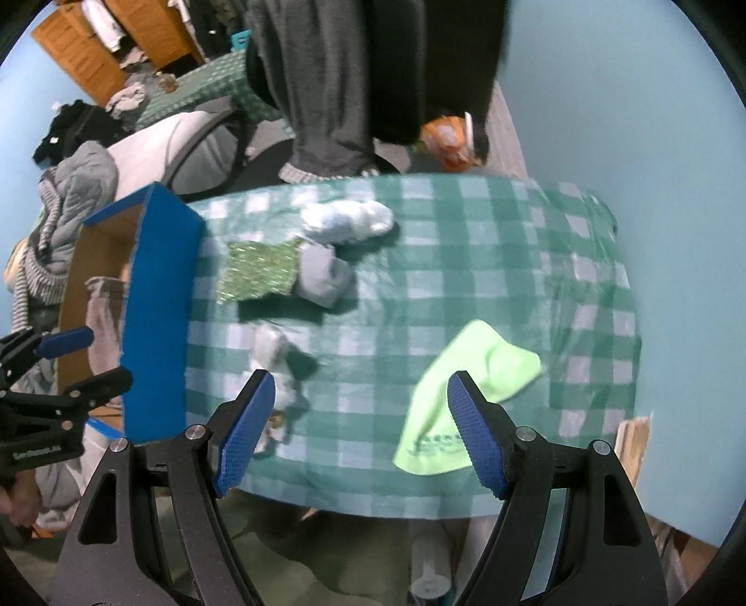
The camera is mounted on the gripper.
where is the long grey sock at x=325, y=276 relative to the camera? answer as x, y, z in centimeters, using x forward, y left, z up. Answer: 27.3, 3.4, 2.5
